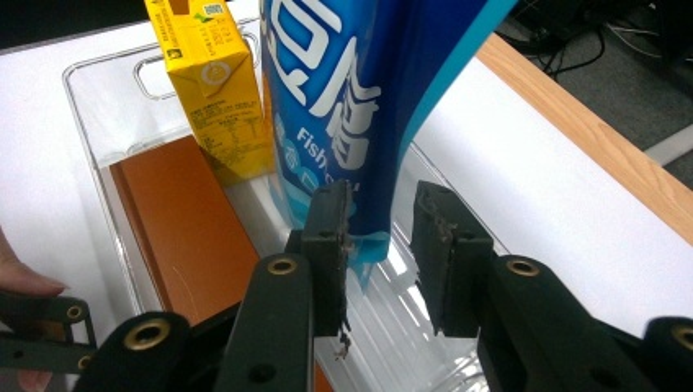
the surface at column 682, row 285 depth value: 250 mm
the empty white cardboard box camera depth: Not in view
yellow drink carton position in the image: column 213, row 80
